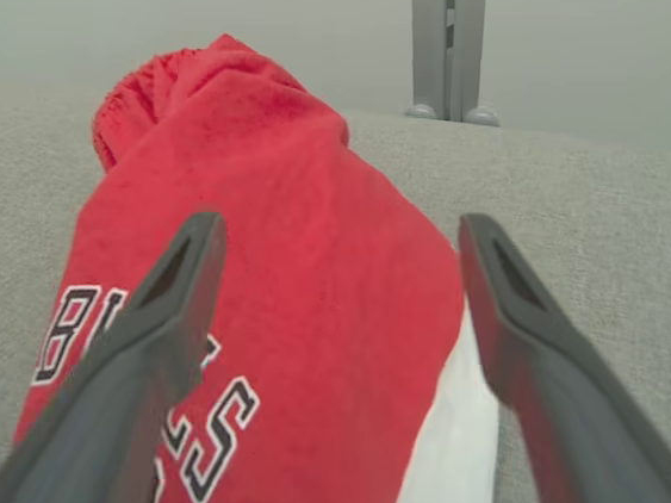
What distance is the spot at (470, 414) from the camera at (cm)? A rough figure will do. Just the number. 18
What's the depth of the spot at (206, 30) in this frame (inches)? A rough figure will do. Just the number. 28
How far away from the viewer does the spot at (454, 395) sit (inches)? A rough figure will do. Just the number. 7
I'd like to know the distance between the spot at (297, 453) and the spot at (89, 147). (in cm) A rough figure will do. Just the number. 30
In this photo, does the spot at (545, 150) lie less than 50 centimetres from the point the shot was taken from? yes
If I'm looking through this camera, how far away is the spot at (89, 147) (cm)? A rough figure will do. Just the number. 37
